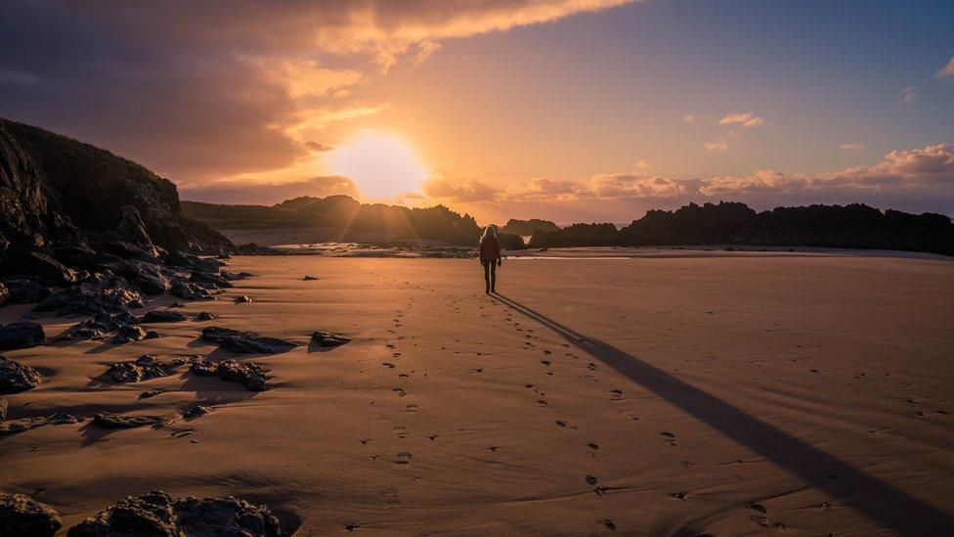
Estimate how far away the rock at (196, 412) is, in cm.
479.7
